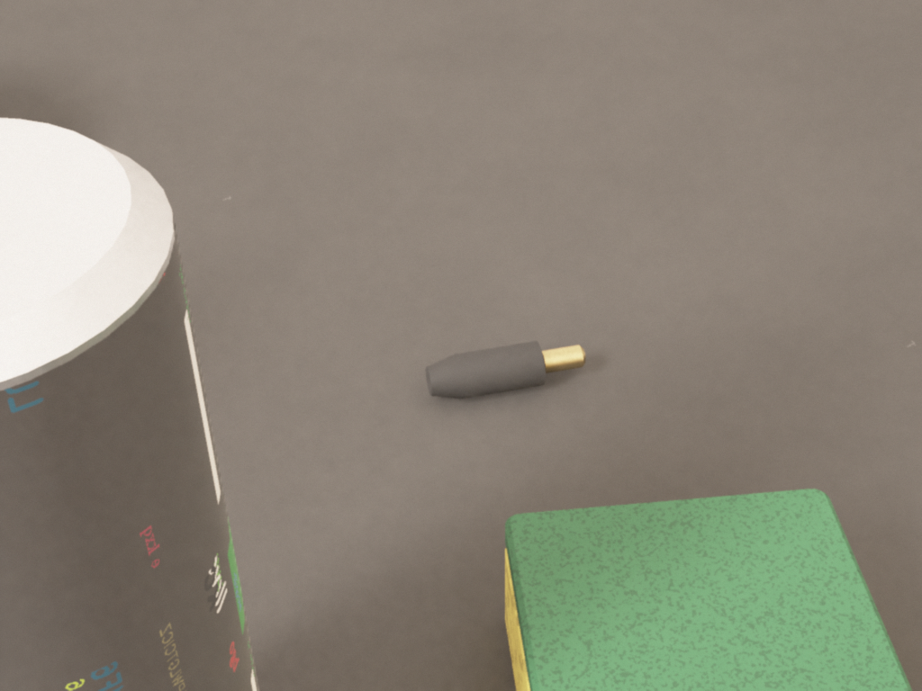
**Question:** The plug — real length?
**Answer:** 1.5 in.

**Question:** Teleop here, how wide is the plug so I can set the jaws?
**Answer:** 0.4 in.

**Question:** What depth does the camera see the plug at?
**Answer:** 12.7 in.

